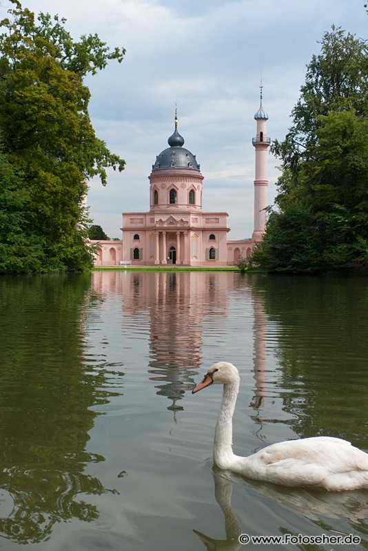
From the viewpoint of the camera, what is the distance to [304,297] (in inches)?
767

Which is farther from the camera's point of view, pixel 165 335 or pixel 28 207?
pixel 28 207

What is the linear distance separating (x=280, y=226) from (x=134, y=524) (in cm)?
3984

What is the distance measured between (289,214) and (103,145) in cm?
1353

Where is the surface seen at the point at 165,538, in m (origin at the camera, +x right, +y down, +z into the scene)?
(-0.10, 1.39, 3.20)

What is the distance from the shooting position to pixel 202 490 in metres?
3.80

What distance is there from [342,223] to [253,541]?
35.7 m

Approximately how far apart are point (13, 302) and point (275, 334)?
27.0 feet

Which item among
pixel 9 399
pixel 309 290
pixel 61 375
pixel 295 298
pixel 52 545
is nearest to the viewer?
pixel 52 545

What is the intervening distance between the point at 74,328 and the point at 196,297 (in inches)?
385

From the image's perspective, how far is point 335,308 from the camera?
50.2ft

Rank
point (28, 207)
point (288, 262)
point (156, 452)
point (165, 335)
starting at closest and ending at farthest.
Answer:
point (156, 452)
point (165, 335)
point (28, 207)
point (288, 262)

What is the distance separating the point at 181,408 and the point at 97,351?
3268 millimetres

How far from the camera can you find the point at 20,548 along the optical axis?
3061mm

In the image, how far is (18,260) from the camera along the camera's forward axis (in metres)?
30.6

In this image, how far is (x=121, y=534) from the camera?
10.6 feet

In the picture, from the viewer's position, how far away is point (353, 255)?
37250 millimetres

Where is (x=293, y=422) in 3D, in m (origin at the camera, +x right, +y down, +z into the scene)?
(0.93, 1.24, 5.14)

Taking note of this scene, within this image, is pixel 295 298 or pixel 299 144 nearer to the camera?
pixel 295 298

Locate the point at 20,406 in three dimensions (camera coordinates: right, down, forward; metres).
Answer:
(-1.52, 1.22, 5.64)

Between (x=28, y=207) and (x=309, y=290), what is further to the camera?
(x=28, y=207)

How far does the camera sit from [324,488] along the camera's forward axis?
3.78m

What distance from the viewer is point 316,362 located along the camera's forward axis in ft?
26.1
